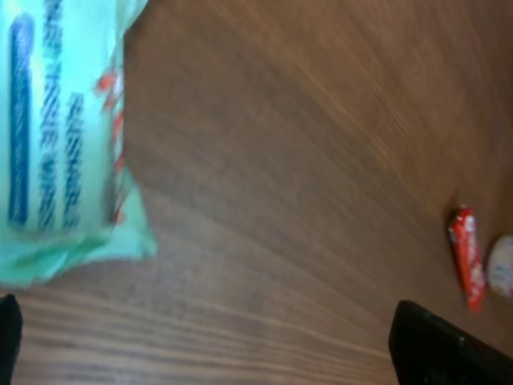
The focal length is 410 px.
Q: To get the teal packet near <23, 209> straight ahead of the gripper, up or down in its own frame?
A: up
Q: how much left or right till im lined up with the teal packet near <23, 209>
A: left: 45 mm
